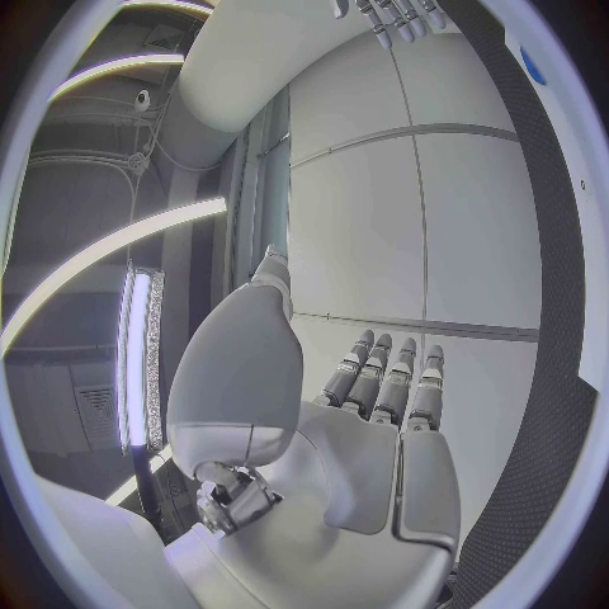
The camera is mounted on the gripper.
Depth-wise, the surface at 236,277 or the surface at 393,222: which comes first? the surface at 393,222
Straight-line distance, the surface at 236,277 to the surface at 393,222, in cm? 128.1 cm
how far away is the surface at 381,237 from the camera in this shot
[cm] 62.9 cm
